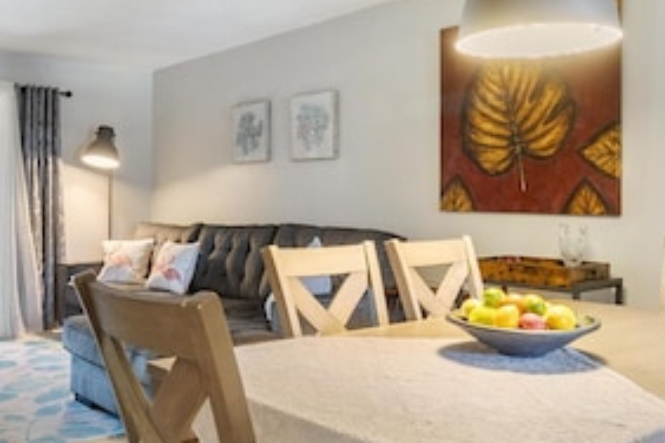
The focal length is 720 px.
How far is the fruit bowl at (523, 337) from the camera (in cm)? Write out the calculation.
Endpoints: (450, 322), (600, 322)
Physical span ≈ 32.5 cm
Span in pixels = 600 − 450 = 150 px
Depth = focal length × physical span ÷ span in pixels = 720 × 32.5 ÷ 150 = 156.0 cm
